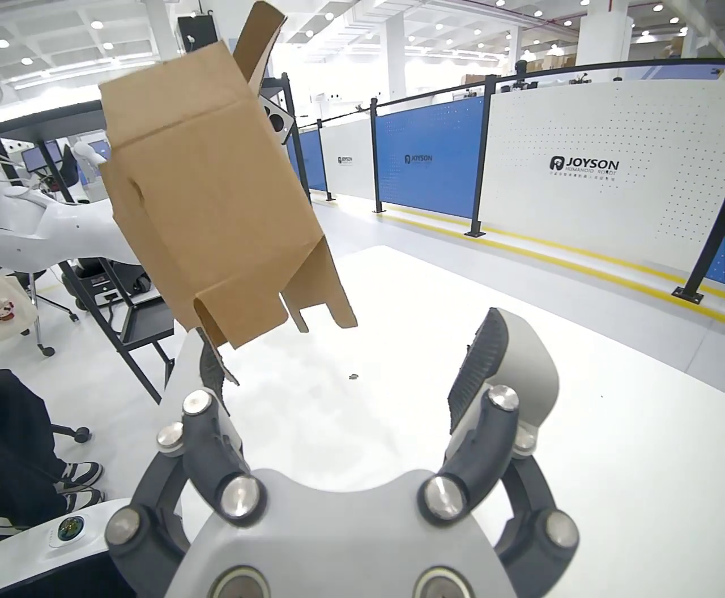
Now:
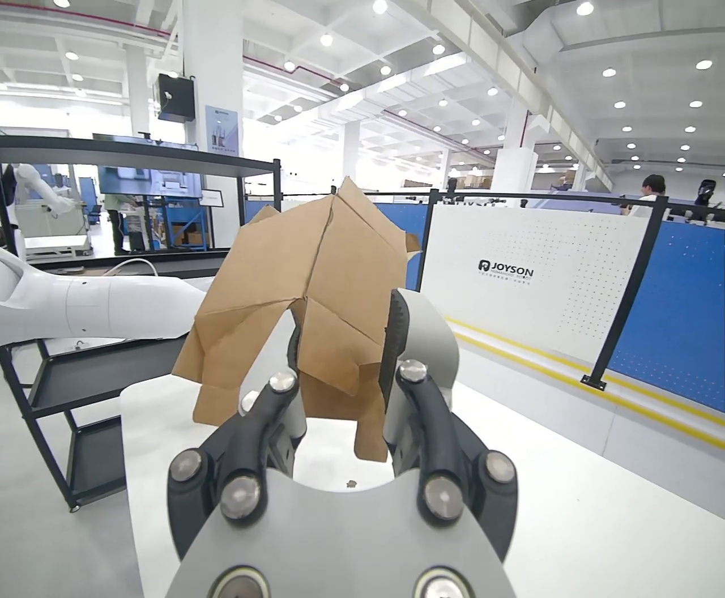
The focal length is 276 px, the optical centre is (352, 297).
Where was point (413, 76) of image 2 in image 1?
out of view
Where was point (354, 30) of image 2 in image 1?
out of view
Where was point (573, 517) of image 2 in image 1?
[597, 414]
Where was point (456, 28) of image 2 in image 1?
out of view
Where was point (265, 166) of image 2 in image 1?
[273, 83]
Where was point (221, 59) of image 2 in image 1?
out of view
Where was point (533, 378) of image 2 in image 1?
[614, 292]
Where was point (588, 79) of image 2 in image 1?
out of view
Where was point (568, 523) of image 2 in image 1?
[590, 419]
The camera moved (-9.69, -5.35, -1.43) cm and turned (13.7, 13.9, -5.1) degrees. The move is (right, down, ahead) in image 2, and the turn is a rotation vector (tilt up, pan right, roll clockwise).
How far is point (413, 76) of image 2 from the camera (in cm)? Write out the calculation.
Match in image 1: out of view, so can't triangulate
Estimated depth ≈ 412.2 cm
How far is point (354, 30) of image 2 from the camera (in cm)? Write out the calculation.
Match in image 1: out of view, so can't triangulate
Estimated depth ≈ 350.3 cm
